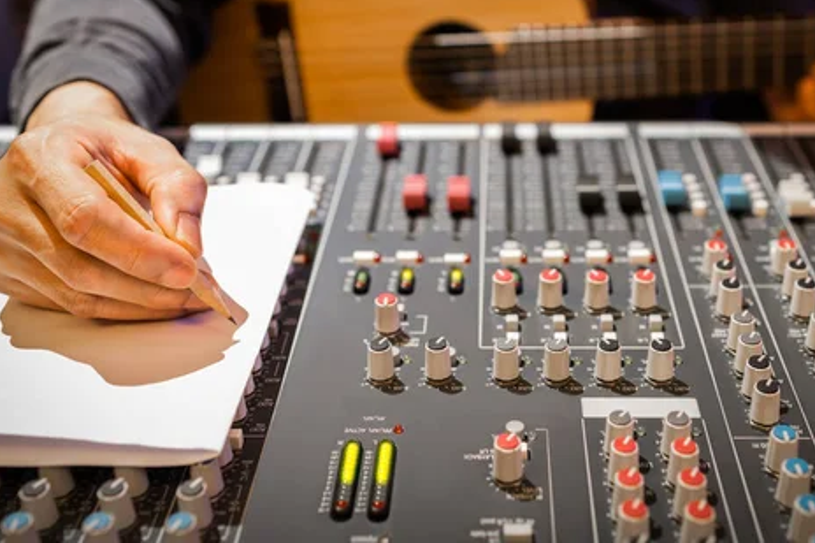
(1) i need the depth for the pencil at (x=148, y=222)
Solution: 803 mm
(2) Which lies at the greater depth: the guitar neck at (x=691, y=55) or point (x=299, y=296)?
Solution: The guitar neck at (x=691, y=55)
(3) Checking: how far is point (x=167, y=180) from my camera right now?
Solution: 837 mm
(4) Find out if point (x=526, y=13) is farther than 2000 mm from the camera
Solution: No
